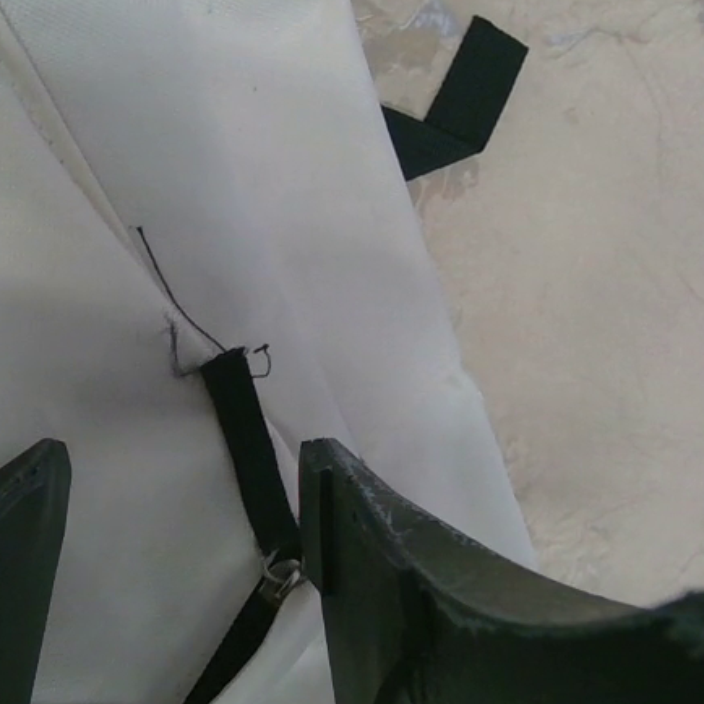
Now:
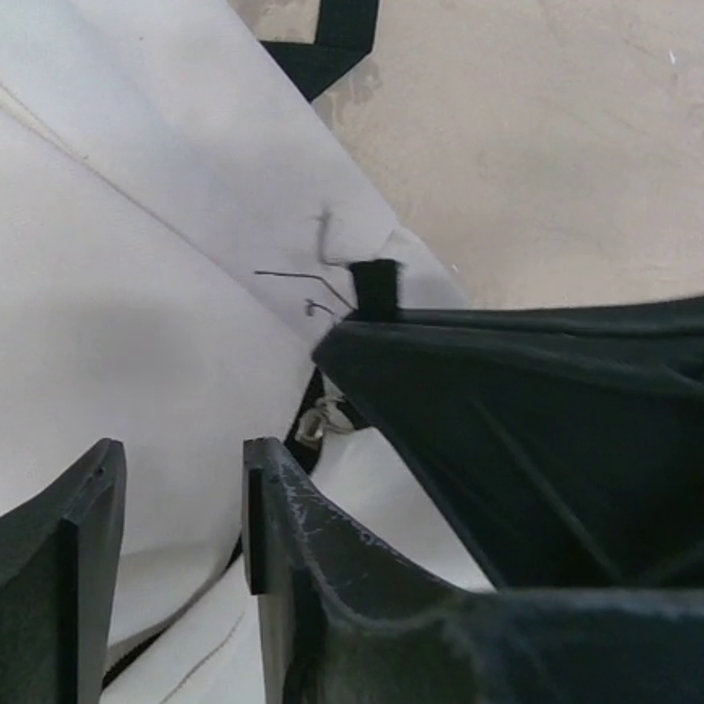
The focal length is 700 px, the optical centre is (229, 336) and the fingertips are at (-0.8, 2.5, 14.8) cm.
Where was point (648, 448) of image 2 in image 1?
out of view
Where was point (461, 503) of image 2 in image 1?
out of view
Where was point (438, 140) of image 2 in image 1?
[511, 258]
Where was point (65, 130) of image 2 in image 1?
[119, 188]
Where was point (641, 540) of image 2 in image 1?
out of view
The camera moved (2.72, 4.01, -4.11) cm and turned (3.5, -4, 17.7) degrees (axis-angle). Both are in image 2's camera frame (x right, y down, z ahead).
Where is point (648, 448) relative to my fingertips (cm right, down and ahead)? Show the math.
Same point in image 1: out of view, so can't triangulate
Estimated depth: about 12.9 cm
Right of the camera = (x - centre x) * depth / focal length = (648 - 229) * 12.9 / 700 = 7.7 cm
Down from the camera = (y - centre y) * depth / focal length = (448 - 336) * 12.9 / 700 = 2.1 cm
From the fingertips = (right, down, depth) - fingertips = (7.7, 2.1, 12.9) - (-0.8, 2.5, 14.8) = (8.5, -0.4, -1.9) cm
Between the fingers? no
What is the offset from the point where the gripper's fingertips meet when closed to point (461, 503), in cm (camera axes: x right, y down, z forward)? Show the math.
Same point in image 1: out of view, so can't triangulate
Estimated depth: about 15.6 cm
Right of the camera = (x - centre x) * depth / focal length = (461 - 229) * 15.6 / 700 = 5.2 cm
Down from the camera = (y - centre y) * depth / focal length = (503 - 336) * 15.6 / 700 = 3.7 cm
From the fingertips = (right, down, depth) - fingertips = (5.2, 3.7, 15.6) - (-0.8, 2.5, 14.8) = (6.0, 1.2, 0.8) cm
Between the fingers? no
